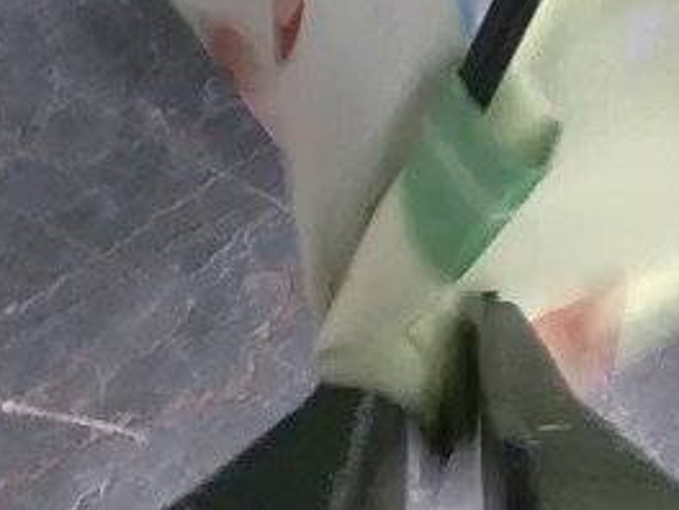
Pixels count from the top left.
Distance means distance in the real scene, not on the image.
* **Euclidean point (659, 508)–point (111, 227):** 25.3 cm.
* **point (235, 248) camera depth:** 32.8 cm.
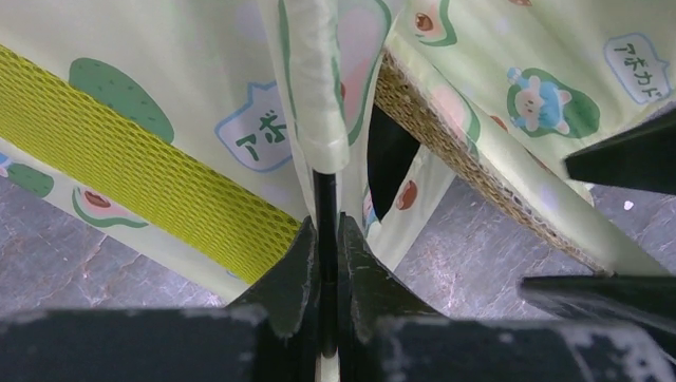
* **Euclidean point (626, 78)–point (522, 252):** 12.4 cm.
* **point (667, 3) camera depth:** 19.9 cm.
